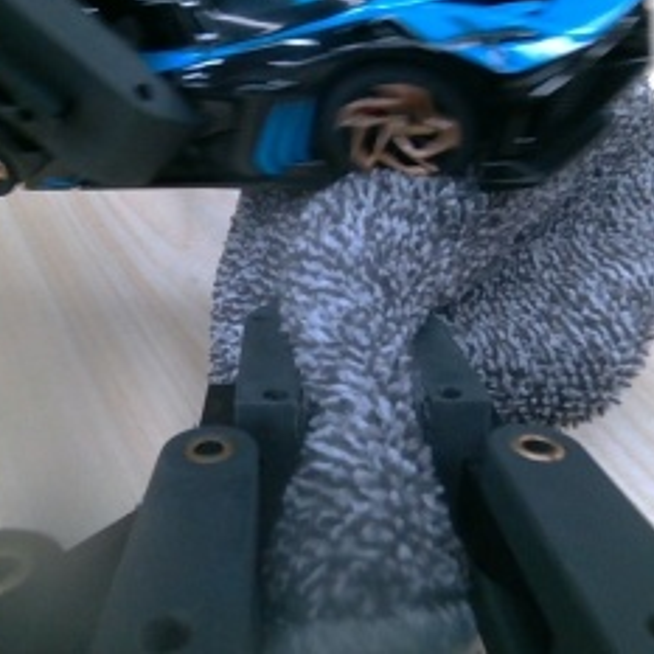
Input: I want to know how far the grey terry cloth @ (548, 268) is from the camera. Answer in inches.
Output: 4.1
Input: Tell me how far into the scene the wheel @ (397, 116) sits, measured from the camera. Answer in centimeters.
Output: 9.3
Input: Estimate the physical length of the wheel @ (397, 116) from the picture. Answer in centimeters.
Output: 2.3
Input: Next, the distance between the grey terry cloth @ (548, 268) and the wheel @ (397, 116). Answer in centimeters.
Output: 3.8
